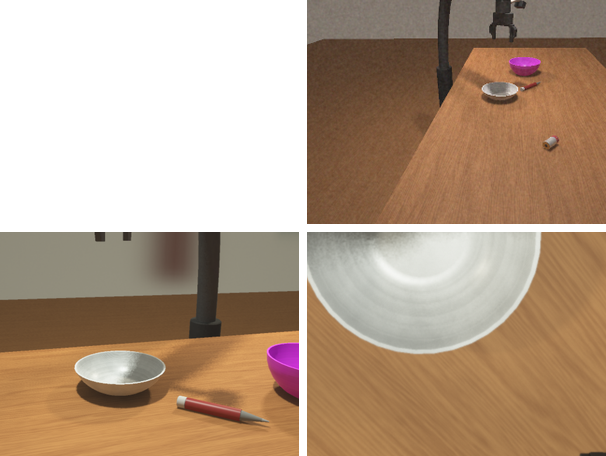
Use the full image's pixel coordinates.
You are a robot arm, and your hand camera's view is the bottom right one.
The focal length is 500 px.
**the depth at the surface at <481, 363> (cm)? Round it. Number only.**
40

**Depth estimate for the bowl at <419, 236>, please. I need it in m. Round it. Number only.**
0.35

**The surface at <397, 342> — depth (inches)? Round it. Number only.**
14

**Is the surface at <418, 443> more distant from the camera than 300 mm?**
yes

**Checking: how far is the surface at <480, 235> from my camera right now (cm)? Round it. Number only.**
35

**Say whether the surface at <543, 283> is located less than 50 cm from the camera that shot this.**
yes

